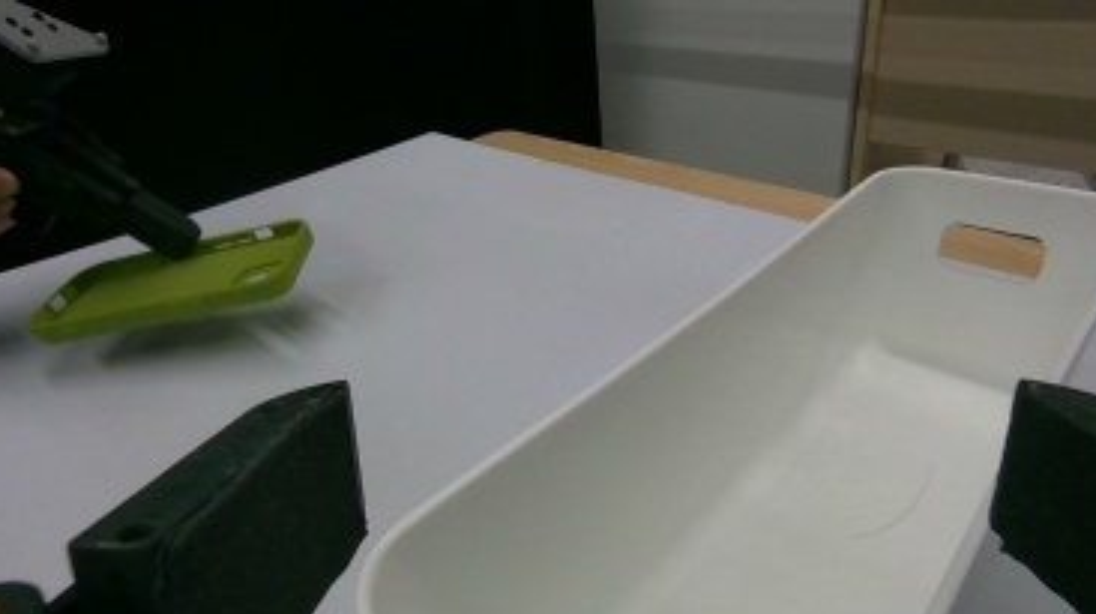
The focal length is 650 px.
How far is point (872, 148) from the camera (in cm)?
151.0
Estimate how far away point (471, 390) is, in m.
0.334
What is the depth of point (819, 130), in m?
1.512
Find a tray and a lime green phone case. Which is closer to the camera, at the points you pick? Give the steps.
Tray: at (693, 561), depth ≈ 23.5 cm
Lime green phone case: at (139, 292), depth ≈ 38.1 cm
Comparison: 23.5 < 38.1
Answer: tray
